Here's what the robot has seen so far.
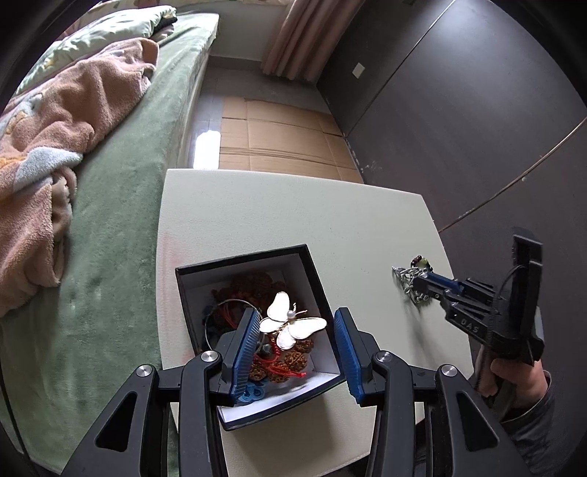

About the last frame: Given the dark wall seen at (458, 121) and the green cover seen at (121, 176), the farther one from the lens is the dark wall.
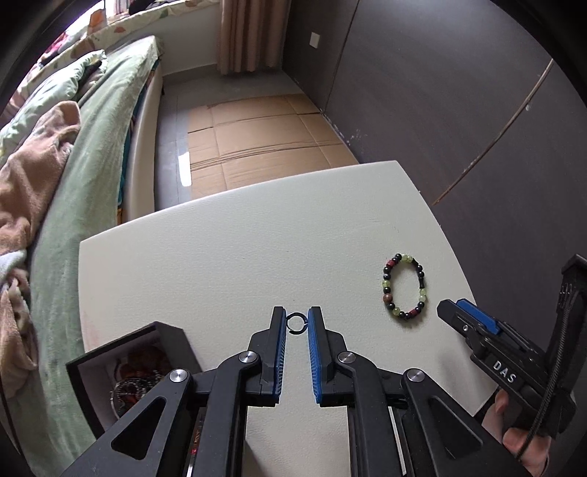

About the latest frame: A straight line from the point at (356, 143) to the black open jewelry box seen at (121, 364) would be 39.2 inches long.
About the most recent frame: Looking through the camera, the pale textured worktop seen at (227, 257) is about 7.9 inches away.
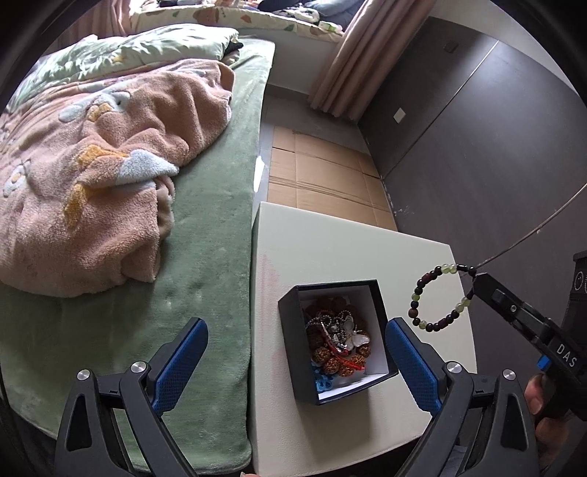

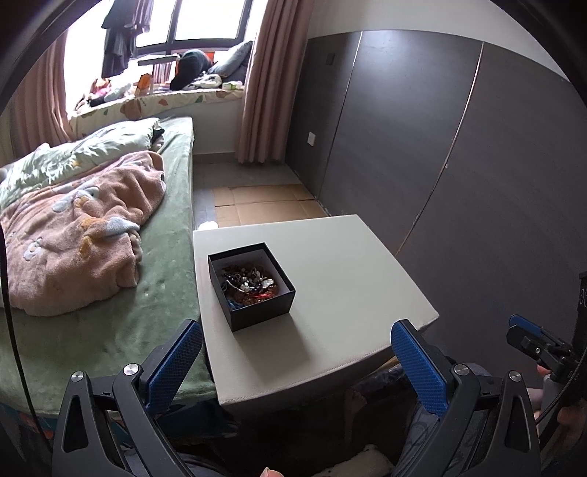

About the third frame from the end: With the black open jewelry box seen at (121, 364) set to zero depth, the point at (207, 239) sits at 2.8 inches.
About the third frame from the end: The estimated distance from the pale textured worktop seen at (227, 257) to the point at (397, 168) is 9.8 inches.
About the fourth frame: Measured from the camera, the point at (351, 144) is 42.1 inches away.
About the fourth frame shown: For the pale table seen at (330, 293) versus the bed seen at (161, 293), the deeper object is the pale table.
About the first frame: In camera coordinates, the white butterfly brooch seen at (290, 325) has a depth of 6.2 inches.
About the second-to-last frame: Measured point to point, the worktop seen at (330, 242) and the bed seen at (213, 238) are 6.4 inches apart.
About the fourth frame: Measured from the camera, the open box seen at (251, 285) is 13.9 inches away.
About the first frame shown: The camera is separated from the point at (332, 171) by 38.5 inches.
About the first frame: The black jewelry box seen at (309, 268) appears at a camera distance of 7.0 inches.
